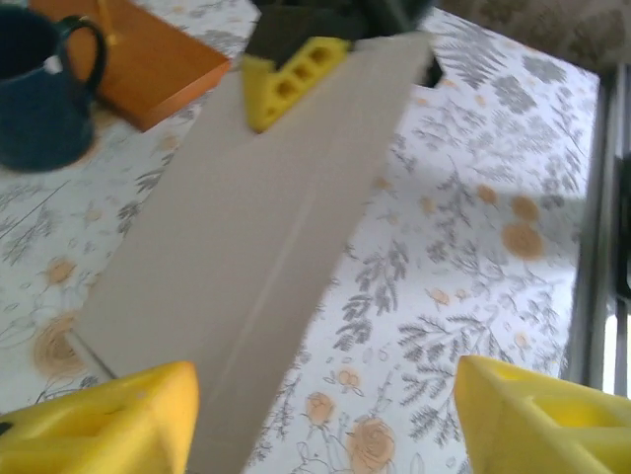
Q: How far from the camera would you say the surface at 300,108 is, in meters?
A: 0.191 m
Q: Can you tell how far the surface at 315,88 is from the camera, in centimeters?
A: 19.1 cm
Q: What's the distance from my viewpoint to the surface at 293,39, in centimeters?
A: 17.8 cm
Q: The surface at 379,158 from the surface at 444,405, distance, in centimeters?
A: 18.8 cm
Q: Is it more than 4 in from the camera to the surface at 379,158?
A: yes
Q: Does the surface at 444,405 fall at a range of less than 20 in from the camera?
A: yes
